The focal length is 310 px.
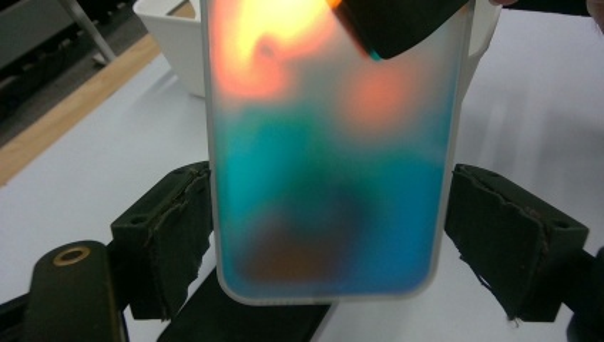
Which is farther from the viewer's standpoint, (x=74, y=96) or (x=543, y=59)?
(x=74, y=96)

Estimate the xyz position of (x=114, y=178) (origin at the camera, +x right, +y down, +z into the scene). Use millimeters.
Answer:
(-170, 7, 279)

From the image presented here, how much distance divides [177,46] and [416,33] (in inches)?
9.94

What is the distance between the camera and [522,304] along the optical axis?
0.071 m

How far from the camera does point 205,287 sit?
198 mm

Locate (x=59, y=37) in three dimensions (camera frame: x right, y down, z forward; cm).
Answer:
(-134.5, -74.1, 169.9)

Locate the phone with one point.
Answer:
(328, 156)

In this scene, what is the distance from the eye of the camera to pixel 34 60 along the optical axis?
164.6cm

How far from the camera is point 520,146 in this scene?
238 millimetres

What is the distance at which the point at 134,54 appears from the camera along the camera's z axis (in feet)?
1.462

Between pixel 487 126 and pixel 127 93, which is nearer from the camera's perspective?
pixel 487 126

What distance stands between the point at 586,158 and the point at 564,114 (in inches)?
1.78

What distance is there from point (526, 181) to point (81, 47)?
223.9 cm

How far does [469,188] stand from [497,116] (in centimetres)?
21.6

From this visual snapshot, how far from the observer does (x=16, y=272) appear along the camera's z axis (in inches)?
9.30

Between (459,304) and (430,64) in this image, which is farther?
(459,304)

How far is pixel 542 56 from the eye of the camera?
293mm

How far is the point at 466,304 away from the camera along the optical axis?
181mm
